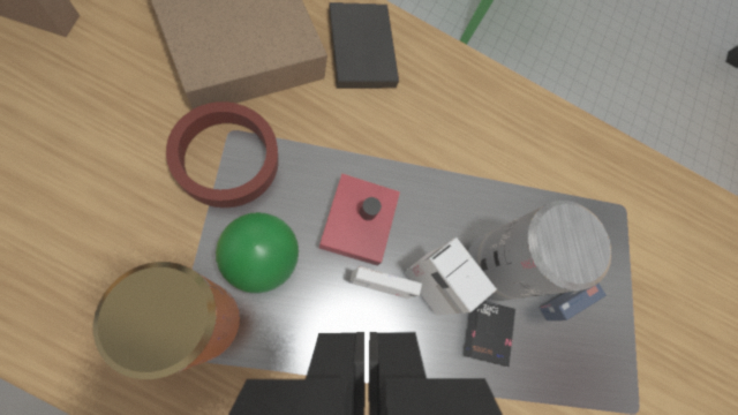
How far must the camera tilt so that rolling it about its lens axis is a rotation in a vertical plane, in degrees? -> 71°.
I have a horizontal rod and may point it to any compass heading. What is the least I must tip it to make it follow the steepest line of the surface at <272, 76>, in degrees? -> 90°.
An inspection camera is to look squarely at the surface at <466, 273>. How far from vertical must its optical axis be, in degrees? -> 0°.
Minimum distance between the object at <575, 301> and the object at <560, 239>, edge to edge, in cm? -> 2.5 centimetres.
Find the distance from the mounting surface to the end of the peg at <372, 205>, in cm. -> 2.1 centimetres.
